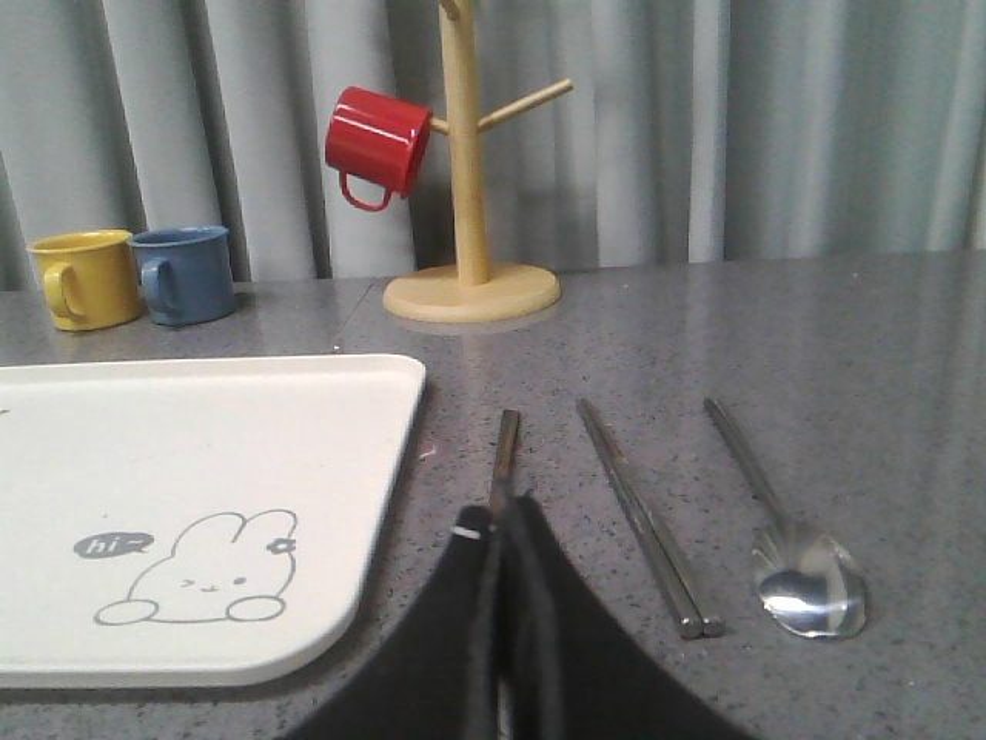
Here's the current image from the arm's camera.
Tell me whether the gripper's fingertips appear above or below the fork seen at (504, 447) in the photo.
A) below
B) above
A
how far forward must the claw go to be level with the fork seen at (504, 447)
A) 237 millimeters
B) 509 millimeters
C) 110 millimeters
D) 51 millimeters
A
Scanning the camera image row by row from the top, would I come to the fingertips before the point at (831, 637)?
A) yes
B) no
A
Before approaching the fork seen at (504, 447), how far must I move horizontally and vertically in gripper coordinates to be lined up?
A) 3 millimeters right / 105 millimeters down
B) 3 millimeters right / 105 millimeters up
A
